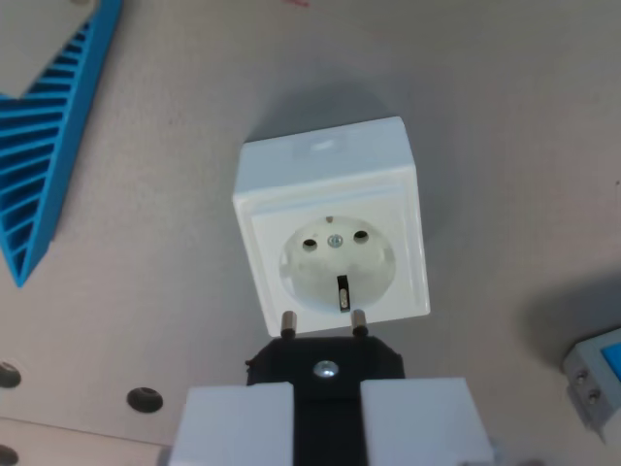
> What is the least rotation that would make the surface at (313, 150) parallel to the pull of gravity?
2 deg
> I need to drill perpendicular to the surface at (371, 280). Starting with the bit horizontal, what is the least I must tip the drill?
26 deg
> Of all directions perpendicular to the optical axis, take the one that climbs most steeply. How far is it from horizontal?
29 deg
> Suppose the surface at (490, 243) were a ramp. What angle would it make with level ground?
0 deg
